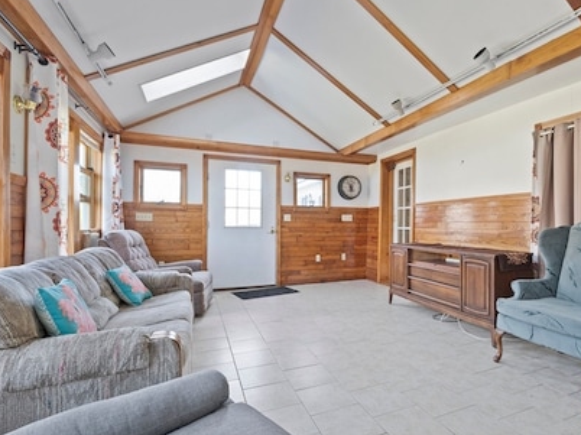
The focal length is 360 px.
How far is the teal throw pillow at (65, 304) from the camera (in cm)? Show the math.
Edge pixels: (62, 278), (89, 332)
Actual size ≈ 28.2 cm
Size in pixels = √((89 - 62)² + (332 - 278)²) = 60 px
Depth = focal length × actual size / size in pixels = 360 × 28.2 / 60 = 169.2 cm
